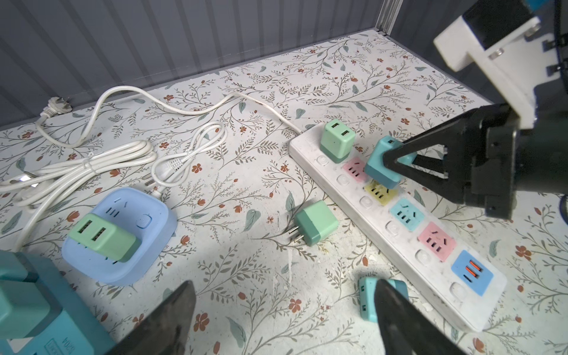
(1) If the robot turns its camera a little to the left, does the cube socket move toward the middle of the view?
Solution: yes
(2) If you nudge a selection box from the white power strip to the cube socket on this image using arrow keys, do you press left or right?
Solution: left
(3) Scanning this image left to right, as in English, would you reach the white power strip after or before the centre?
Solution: after
